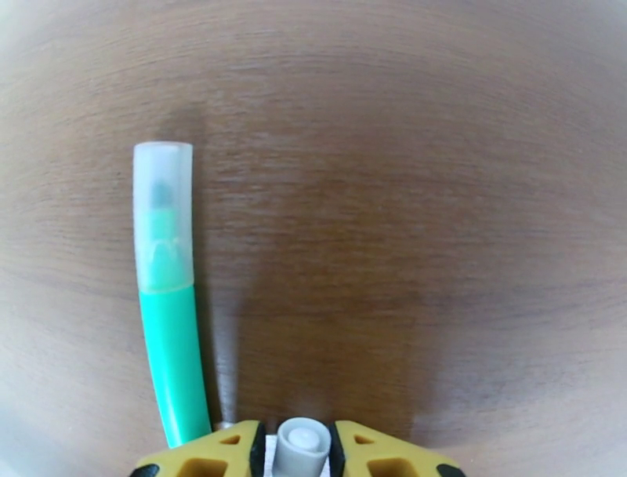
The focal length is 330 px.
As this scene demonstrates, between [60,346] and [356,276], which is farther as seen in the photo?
[60,346]

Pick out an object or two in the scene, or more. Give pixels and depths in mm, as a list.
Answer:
- pen cap (302, 438): 80 mm

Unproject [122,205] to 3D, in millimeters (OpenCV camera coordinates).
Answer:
(-54, -17, 86)

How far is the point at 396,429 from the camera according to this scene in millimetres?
90

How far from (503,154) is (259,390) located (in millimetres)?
94

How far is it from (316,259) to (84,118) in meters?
0.089

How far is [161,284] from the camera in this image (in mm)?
75

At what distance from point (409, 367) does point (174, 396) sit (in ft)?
0.216

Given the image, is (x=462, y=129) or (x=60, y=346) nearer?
(x=462, y=129)

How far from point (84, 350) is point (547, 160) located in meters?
0.165

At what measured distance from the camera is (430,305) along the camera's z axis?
0.081 meters

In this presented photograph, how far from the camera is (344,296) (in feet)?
0.272

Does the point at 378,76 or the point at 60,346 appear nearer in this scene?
the point at 378,76

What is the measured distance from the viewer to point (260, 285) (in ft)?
0.279

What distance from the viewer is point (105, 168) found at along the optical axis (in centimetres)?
8.4

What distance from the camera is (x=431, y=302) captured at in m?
0.081

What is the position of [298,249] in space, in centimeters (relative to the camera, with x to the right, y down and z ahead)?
(-0.2, -0.3, 8.2)

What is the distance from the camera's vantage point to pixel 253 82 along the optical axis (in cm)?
7.5
